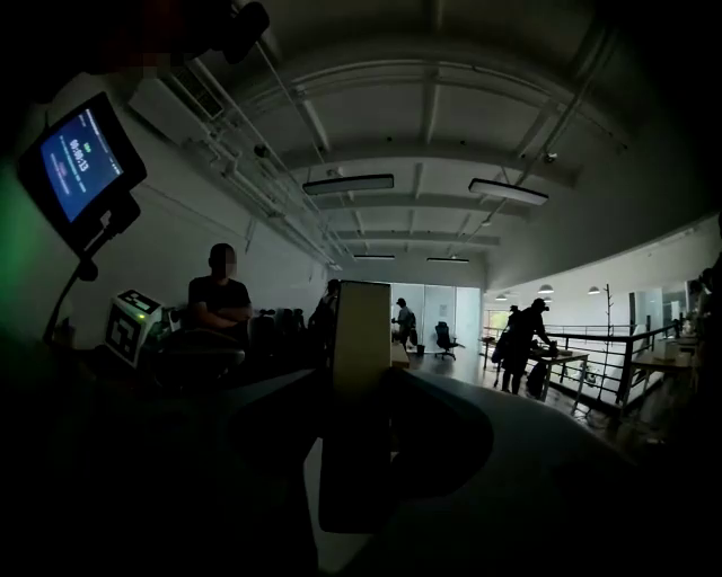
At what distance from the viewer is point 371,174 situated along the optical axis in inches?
107.74

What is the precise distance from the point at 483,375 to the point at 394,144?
15.642 ft

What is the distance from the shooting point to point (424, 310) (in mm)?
5574

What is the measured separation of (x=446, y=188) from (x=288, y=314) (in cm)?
432.0

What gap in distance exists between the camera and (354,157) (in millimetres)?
2264

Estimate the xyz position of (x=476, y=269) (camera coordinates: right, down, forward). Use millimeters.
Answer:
(3986, -687, 5148)

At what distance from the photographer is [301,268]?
14.681ft

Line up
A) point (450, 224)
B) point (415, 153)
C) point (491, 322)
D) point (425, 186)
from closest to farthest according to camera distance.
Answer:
point (415, 153), point (425, 186), point (450, 224), point (491, 322)

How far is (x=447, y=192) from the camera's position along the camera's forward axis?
2.903 meters

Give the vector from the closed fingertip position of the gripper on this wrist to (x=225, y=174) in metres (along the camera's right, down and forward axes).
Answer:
(-1.729, -1.549, 1.492)

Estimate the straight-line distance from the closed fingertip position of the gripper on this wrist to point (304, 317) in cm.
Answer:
486.2

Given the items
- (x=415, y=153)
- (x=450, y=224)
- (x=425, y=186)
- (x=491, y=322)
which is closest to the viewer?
(x=415, y=153)

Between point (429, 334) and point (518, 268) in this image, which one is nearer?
point (518, 268)

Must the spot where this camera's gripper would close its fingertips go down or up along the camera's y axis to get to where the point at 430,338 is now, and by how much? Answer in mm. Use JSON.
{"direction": "down", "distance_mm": 1598}

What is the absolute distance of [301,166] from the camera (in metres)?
2.475

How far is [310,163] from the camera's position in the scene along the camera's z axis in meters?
2.447

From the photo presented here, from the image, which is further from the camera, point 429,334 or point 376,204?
point 429,334

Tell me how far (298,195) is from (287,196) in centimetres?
23.9

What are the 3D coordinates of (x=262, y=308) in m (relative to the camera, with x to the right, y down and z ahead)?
(-1.938, 0.363, 3.115)

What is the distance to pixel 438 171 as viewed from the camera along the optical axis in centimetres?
243.9

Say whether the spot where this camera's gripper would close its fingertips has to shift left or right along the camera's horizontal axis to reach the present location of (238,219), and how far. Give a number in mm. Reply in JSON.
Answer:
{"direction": "left", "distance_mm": 2044}

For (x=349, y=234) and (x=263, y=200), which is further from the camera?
(x=349, y=234)

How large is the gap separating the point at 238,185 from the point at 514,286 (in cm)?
608.2

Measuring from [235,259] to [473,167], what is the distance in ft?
11.343

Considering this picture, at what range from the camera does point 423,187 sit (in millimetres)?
2922

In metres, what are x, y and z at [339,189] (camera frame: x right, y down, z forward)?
(-0.275, -1.323, 2.054)

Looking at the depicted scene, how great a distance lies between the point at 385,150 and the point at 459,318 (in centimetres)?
544.8
